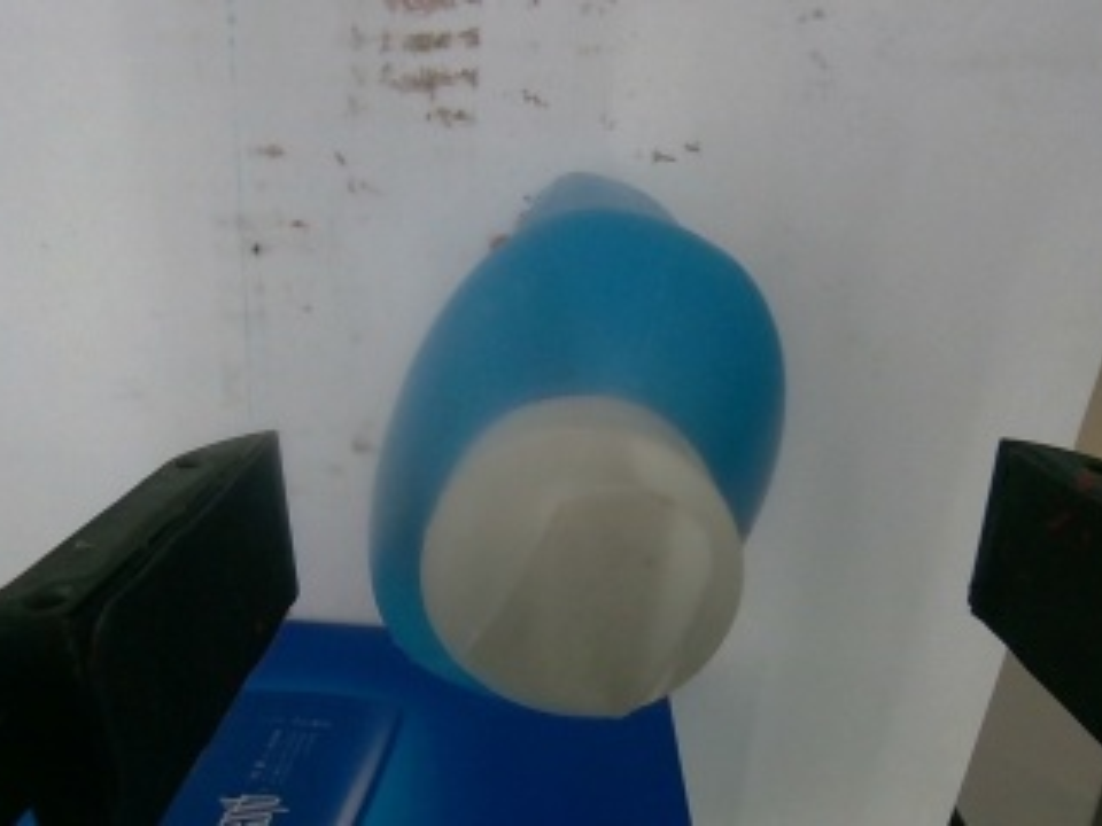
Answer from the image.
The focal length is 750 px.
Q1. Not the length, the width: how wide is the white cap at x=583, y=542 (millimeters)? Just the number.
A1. 31

